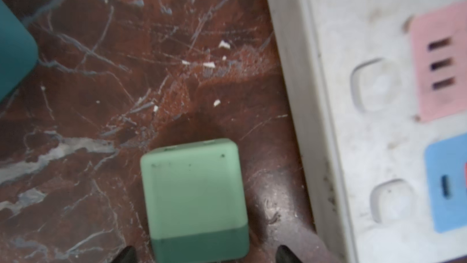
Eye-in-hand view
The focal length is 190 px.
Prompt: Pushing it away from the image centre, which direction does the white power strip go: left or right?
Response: right

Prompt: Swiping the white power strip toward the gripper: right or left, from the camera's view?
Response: left

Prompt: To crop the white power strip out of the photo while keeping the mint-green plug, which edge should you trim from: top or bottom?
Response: top

